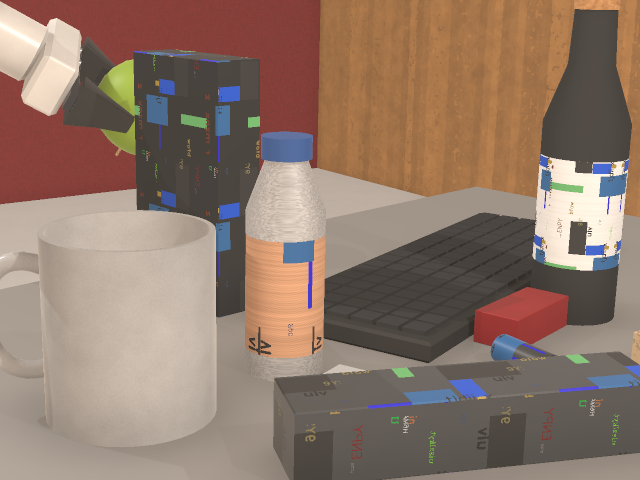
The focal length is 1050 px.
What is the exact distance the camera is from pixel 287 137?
1.958 ft

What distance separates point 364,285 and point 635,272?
9.99 inches

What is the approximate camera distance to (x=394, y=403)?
1.616ft

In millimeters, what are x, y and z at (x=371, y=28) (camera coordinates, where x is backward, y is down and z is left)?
(-4419, -893, -217)

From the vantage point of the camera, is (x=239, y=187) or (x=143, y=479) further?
(x=239, y=187)

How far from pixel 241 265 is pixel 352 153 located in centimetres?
392.9

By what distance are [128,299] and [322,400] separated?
10.6 cm

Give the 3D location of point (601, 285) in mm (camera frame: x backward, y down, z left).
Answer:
(-723, 31, -195)

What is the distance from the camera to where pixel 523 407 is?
509 mm

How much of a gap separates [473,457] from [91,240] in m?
0.240

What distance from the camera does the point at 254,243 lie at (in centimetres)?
60.3

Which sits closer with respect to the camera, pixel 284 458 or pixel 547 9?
pixel 284 458

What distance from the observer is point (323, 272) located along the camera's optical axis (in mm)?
618

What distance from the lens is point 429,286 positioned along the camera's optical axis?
0.753m

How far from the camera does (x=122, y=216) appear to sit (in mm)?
588

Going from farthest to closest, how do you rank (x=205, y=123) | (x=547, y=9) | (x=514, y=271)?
(x=547, y=9) > (x=514, y=271) > (x=205, y=123)

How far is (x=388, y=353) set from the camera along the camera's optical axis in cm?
66.5
